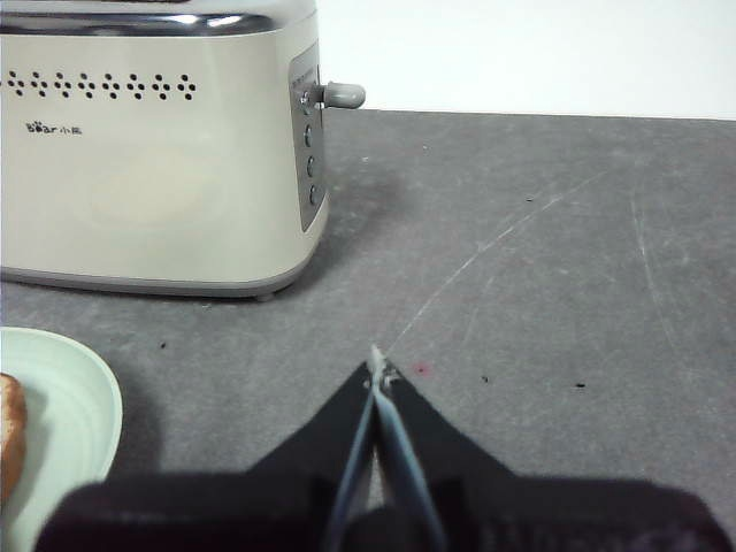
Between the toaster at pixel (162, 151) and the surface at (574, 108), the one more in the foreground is the toaster at pixel (162, 151).
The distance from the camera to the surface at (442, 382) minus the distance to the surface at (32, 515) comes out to 71 millimetres.
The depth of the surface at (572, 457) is 253 millimetres.
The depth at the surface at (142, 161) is 290 millimetres.
